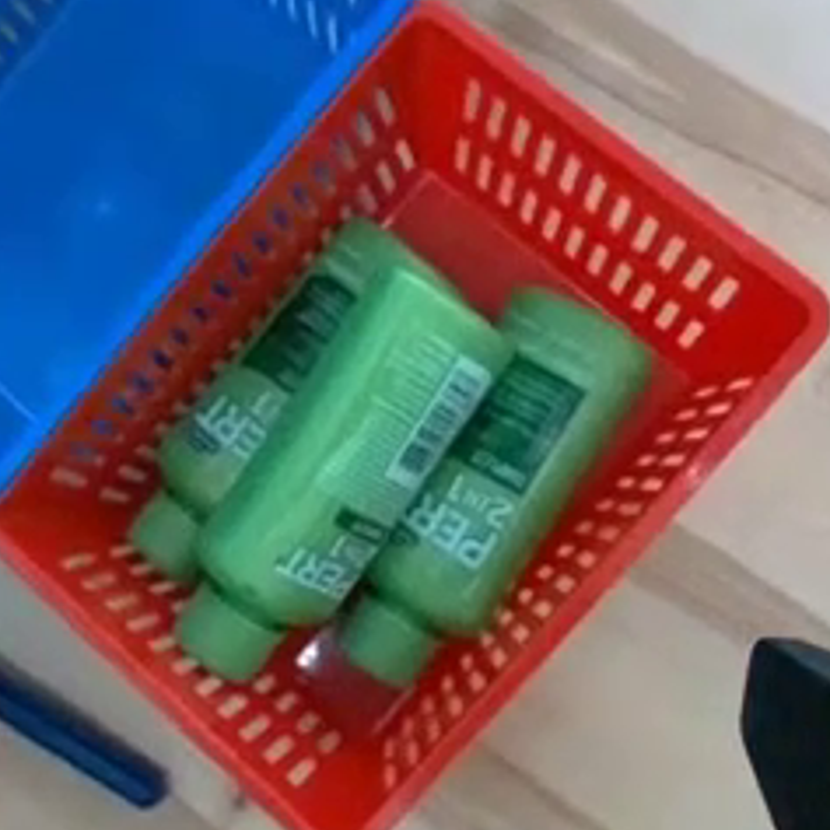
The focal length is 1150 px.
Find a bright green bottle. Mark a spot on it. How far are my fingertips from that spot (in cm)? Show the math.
Where the fingertips would meet: at (403, 711), depth ≈ 10.9 cm
Bright green bottle: at (211, 443), depth ≈ 27.3 cm
Ahead = object depth − fingertip depth = 27.3 − 10.9 = 16.4 cm
Right of the fingertips ≈ -3.0 cm
Down from the fingertips ≈ -3.6 cm
Total distance = √(ahead² + right² + down²) = √(16.4² + (-3.0)² + (-3.6)²) = 17.1 cm
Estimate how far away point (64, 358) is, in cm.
30.7
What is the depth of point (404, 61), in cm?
25.1
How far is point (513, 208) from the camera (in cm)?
27.9
